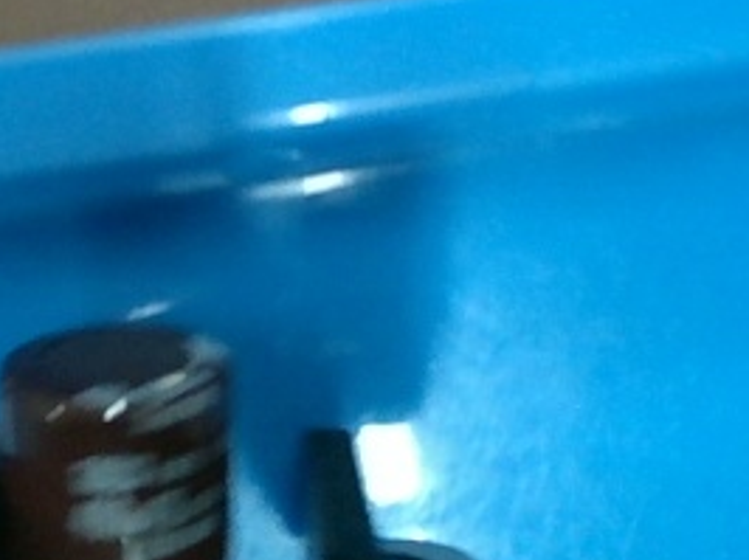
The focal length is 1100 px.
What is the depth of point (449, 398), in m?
0.159
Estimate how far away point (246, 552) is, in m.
0.160
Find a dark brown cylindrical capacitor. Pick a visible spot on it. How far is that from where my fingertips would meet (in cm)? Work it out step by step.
Where the fingertips would meet: pixel (160, 531), depth: about 16.4 cm
Dark brown cylindrical capacitor: pixel (111, 429), depth: about 12.2 cm
Ahead = object depth - fingertip depth = 12.2 - 16.4 = -4.2 cm
Right of the fingertips: about -0.3 cm
Down from the fingertips: about -2.8 cm
Total distance = sqrt(ahead^2 + right^2 + down^2) = sqrt((-4.2)^2 + (-0.3)^2 + (-2.8)^2) = 5.1 cm
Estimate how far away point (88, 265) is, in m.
0.152
